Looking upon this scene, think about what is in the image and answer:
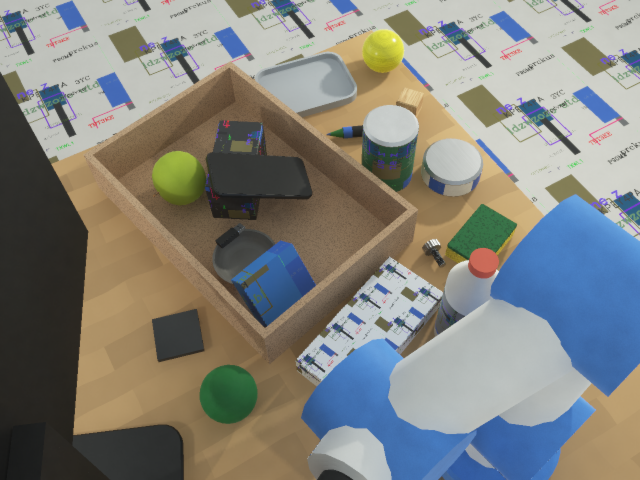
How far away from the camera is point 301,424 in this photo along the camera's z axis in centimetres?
81.1

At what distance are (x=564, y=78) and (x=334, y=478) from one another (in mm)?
1672

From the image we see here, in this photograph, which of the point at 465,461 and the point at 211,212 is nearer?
the point at 465,461

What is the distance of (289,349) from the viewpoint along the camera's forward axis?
0.863 metres

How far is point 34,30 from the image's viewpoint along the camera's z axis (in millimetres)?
2119

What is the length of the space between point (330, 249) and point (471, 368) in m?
0.405

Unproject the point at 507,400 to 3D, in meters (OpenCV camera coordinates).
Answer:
(0.153, 0.131, 0.564)

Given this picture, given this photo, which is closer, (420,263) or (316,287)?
(316,287)

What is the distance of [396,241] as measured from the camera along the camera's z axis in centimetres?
90.0

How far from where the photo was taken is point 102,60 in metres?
2.040

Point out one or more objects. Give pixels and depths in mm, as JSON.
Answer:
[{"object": "ball", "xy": [383, 51], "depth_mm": 1070}, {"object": "can", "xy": [451, 167], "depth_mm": 969}]

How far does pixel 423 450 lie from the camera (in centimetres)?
57.4

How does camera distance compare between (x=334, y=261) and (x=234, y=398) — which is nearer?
(x=234, y=398)

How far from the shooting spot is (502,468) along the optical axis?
0.664 meters

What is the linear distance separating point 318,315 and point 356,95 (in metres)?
0.398

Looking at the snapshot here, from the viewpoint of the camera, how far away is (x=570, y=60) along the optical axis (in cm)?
199.7

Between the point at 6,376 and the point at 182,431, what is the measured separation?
1.024 ft

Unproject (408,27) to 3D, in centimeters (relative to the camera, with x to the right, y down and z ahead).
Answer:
(26.8, -64.2, 208.9)
